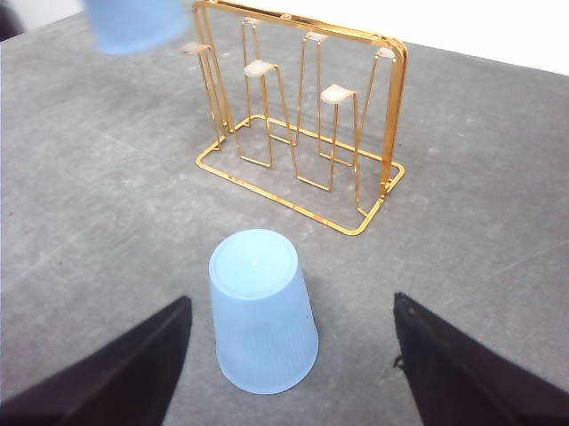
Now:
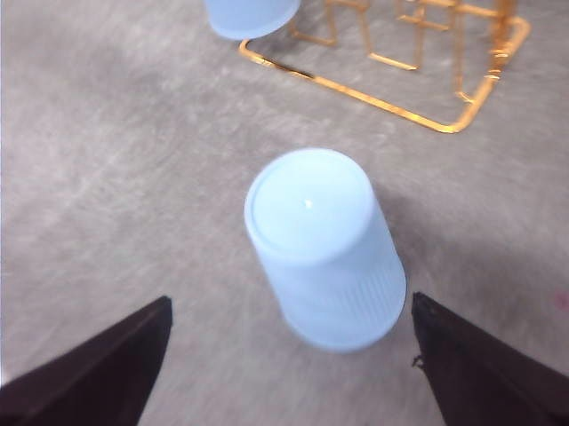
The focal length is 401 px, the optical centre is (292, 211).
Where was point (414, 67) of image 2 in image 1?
[328, 188]
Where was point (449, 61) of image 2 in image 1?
[352, 187]
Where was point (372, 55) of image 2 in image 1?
[298, 177]
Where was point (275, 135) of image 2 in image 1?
[221, 227]
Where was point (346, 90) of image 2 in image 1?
[278, 199]
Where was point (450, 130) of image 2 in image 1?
[351, 233]
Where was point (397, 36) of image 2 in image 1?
[316, 166]
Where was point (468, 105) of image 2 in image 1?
[364, 217]
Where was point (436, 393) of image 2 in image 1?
on the gripper
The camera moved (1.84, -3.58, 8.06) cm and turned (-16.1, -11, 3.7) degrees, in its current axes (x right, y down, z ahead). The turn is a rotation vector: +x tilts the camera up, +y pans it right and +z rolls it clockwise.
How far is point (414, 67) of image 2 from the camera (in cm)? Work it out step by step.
Match in image 1: (328, 188)
Lens distortion: small
Corrected for the turn = (328, 188) rotated by (16.1, 11, -3.7) degrees = (408, 61)
Parallax in x = 408 - 414 = -6 px, too small to triangulate
Depth by eye ≈ 33.2 cm
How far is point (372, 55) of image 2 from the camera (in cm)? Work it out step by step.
Match in image 1: (298, 177)
Lens distortion: small
Corrected for the turn = (298, 177) rotated by (16.1, 11, -3.7) degrees = (373, 52)
Parallax in y = 52 - 55 = -3 px, too small to triangulate
Depth by eye ≈ 35.0 cm
